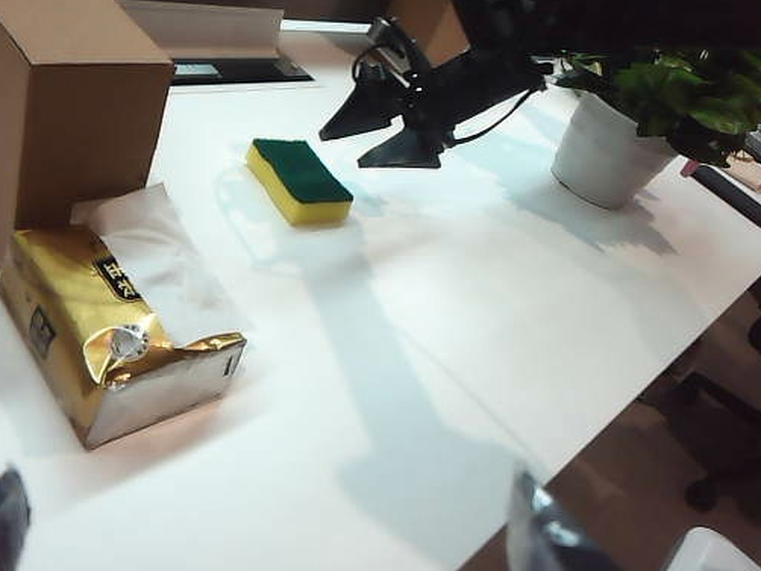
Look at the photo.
Please tell me how long the sponge at 299,179 is.
0.120 m
how far apart the sponge at 299,179 and the potted plant at 637,115
0.464 m
Need to know the nearer one: the sponge at 299,179 or the tissue pack at 115,332.
the tissue pack
How far back from the lens is the potted plant at 637,115?
0.864 m
